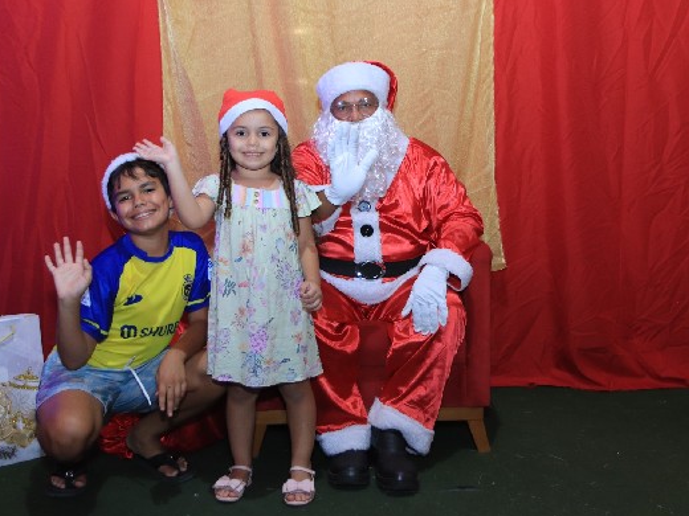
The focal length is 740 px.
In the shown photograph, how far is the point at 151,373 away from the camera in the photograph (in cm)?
231

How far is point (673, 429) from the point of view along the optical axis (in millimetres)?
2624

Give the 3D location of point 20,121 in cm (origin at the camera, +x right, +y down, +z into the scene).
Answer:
(-122, -52, 280)

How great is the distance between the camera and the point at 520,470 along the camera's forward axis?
2.32m

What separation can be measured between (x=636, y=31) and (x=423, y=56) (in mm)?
857

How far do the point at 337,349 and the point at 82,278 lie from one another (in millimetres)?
806

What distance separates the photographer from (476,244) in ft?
8.19

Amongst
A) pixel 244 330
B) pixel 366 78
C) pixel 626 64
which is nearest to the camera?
pixel 244 330

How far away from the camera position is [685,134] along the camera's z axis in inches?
119

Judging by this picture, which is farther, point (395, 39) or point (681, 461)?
point (395, 39)

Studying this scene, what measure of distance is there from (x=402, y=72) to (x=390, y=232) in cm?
76

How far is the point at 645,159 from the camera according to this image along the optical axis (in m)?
3.04

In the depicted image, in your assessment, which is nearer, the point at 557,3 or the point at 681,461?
the point at 681,461

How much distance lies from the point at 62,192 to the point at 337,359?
129cm

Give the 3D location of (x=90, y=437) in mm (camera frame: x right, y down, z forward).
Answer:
(-720, 510, 2110)

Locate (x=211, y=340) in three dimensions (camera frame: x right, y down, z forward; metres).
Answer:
(-0.38, 0.24, 2.14)

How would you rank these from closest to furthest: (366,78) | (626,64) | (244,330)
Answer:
(244,330) → (366,78) → (626,64)

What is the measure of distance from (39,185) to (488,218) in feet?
5.77

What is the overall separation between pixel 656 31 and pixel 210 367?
86.4 inches

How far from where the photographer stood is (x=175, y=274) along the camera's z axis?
7.51 feet

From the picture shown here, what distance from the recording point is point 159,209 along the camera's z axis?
2.21 meters

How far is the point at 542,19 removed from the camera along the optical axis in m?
2.95
